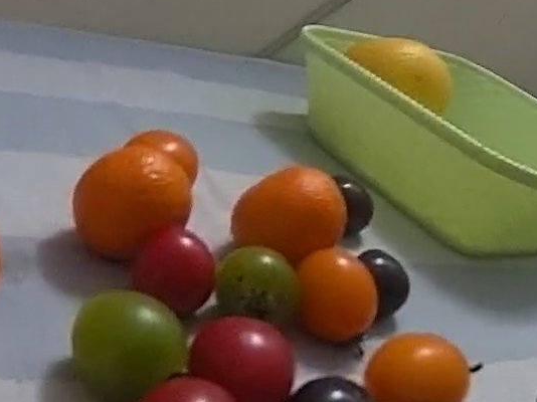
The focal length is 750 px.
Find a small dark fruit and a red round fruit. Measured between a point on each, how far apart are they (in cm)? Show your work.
Small dark fruit: pixel (384, 268), depth ≈ 26.4 cm
Red round fruit: pixel (244, 355), depth ≈ 19.2 cm
Difference in the image plane ≈ 5.3 cm
Depth difference = 26.4 - 19.2 = 7.2 cm
Distance = √(difference in the image plane² + depth difference²) = √(5.3² + 7.2²) = 8.9 cm
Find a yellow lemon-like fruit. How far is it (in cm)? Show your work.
Position in the image: (406, 64)
Edges: (368, 39), (451, 92)
Apparent span = √((451 - 368)² + (92 - 39)²) = 98 px
Real span ≈ 5.4 cm
Depth = focal length · real span / apparent span = 750 · 5.4 / 98 = 41.3 cm
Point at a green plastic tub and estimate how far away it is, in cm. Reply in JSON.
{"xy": [501, 178], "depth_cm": 31.1}
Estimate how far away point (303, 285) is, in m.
0.241
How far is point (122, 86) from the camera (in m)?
0.379
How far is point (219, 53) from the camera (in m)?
0.496
